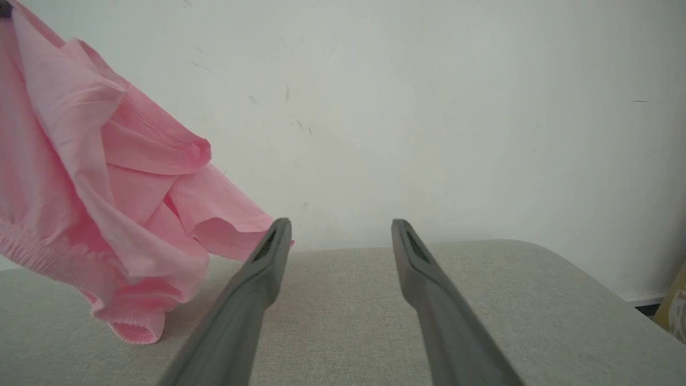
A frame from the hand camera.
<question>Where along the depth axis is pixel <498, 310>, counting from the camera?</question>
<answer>I'd estimate 0.306 meters.</answer>
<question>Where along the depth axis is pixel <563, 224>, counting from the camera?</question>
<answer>I'd estimate 0.536 meters.</answer>
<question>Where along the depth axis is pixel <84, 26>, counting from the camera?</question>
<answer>I'd estimate 0.397 meters.</answer>
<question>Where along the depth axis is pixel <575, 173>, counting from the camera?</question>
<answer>I'd estimate 0.499 meters.</answer>
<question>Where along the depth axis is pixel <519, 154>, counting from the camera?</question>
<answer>I'd estimate 0.492 meters.</answer>
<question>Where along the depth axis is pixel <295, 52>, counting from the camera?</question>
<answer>I'd estimate 0.429 meters.</answer>
